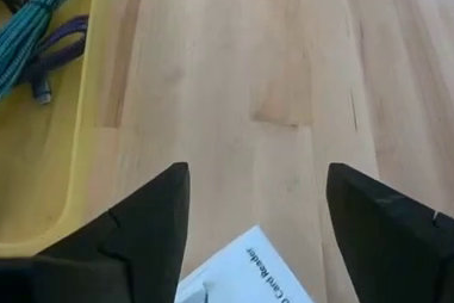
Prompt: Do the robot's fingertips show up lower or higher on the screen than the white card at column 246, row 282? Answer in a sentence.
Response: The robot's fingertips are higher in the picture.

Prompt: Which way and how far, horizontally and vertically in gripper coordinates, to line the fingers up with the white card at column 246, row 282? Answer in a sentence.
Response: The alignment correction needed for the white card at column 246, row 282 in gripper coordinates is 0.2 cm right and 12.0 cm down.

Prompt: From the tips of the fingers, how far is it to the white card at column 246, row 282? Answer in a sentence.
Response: Measured at the fingertips, my distance to the white card at column 246, row 282 is 14.8 cm.

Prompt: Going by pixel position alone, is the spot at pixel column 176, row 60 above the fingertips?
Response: Yes.

